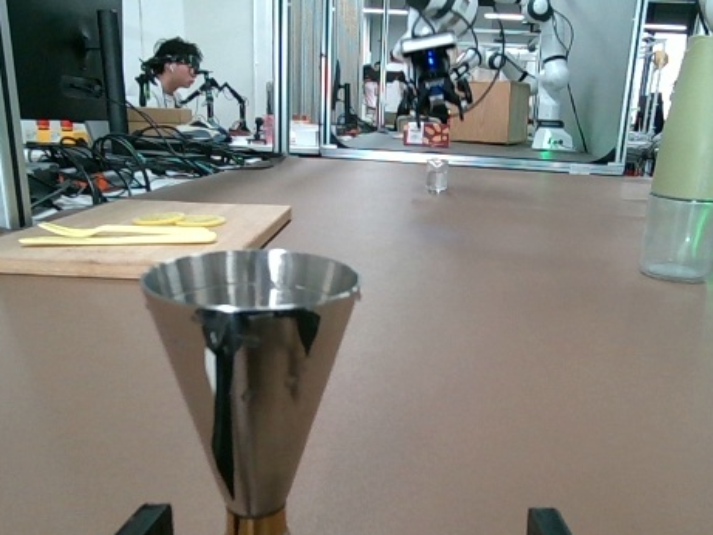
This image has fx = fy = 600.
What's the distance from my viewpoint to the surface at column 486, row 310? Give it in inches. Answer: Close to 18.9 inches.
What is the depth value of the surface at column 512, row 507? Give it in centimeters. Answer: Roughly 23.2 centimeters from the viewpoint.
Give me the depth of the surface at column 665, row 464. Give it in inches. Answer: 10.4 inches, roughly.
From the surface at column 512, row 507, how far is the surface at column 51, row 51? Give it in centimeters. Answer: Somewhere around 132.2 centimeters.
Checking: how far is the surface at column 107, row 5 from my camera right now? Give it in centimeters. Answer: Close to 144.8 centimeters.
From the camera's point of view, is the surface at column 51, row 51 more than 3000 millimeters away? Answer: no
